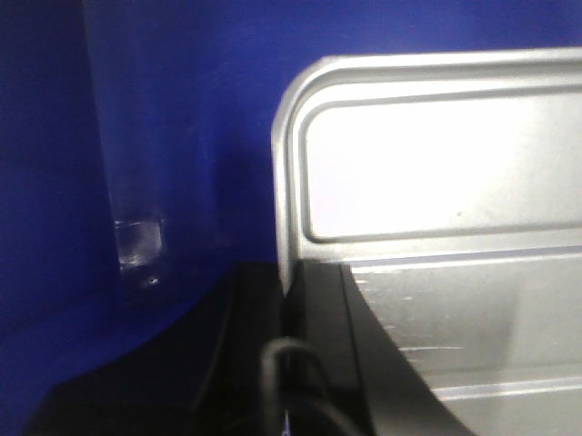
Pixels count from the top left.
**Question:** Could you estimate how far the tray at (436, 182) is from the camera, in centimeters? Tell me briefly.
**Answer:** Measured from the camera, the tray at (436, 182) is 12.8 cm away.

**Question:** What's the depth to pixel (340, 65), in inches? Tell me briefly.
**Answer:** From the lens, pixel (340, 65) is about 4.5 in away.

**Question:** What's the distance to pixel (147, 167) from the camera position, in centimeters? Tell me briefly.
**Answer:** The range from the camera to pixel (147, 167) is 29.8 cm.

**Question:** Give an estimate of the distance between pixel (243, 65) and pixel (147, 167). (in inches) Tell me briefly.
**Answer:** A string stretched from pixel (243, 65) to pixel (147, 167) would measure 3.7 in.

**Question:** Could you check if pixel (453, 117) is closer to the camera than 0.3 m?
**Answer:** Yes.

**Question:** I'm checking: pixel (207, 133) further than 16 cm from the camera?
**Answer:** Yes.

